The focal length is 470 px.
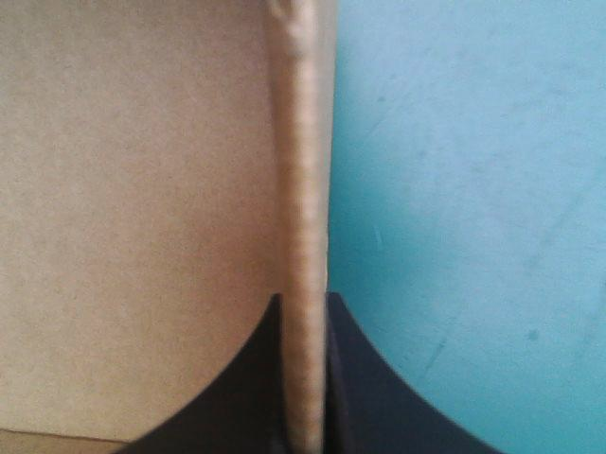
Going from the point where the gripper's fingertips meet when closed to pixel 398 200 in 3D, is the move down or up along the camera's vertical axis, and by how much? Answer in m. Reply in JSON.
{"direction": "up", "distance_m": 0.034}

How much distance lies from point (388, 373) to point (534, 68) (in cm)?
14.3

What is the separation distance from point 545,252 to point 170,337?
157 millimetres

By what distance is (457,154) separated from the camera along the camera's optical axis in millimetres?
185

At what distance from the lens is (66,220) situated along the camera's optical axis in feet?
0.630

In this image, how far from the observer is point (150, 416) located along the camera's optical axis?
0.206 meters

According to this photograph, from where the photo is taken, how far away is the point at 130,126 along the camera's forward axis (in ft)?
0.598

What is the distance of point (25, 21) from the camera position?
180mm

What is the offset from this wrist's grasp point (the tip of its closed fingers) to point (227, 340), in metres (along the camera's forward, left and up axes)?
(0.074, 0.032, -0.025)

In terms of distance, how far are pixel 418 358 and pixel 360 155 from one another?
89 millimetres

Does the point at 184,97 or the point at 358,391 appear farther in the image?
the point at 184,97

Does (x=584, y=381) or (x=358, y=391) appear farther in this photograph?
(x=584, y=381)

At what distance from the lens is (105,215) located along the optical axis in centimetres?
19.0

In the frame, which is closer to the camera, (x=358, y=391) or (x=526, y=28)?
(x=358, y=391)

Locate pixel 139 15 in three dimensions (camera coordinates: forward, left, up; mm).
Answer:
(175, 60, 70)

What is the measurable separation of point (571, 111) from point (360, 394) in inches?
6.01

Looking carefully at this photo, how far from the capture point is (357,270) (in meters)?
0.195

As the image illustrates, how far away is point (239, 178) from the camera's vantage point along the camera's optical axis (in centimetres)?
18.3

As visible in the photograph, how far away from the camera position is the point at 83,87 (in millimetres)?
181

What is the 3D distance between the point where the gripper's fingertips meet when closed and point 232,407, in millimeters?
53

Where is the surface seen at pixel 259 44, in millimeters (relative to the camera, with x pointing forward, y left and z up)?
(174, 16, 59)

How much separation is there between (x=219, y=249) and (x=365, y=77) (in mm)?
90

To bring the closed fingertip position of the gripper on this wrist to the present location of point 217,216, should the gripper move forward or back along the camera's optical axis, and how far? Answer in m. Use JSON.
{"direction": "forward", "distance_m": 0.064}

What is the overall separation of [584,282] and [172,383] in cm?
17.4

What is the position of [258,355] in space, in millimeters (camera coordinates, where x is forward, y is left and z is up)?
(88, 8, -28)
